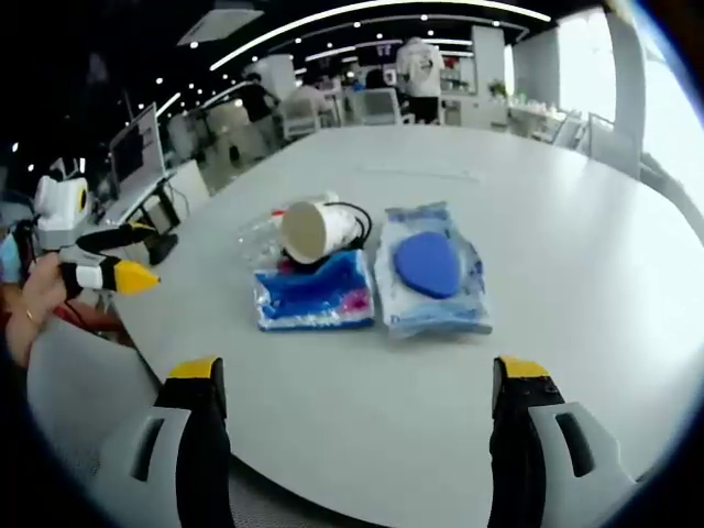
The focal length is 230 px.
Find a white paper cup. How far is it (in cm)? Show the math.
Pixel: (316, 230)
Opposite edges: (303, 201), (330, 252)
Apparent size = √((330 − 303)² + (252 − 201)²) = 58 px
True size ≈ 6.4 cm
Distance = focal length × true size / apparent size = 230 × 6.4 / 58 = 25.4 cm
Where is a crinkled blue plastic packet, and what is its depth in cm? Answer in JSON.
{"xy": [411, 312], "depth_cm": 21.7}
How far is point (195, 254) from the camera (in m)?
0.384
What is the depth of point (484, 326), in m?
0.183
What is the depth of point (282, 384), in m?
0.191
